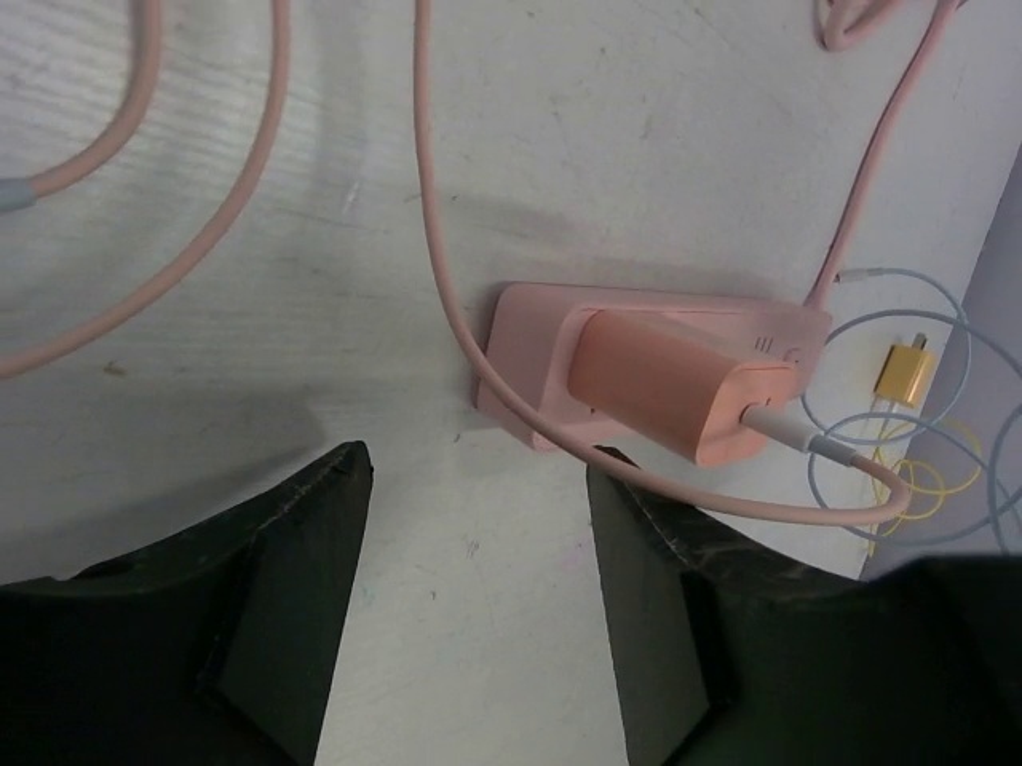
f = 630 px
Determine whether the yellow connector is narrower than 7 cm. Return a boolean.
True
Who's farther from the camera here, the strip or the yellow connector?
The yellow connector
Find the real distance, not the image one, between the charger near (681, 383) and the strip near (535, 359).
3.8 cm
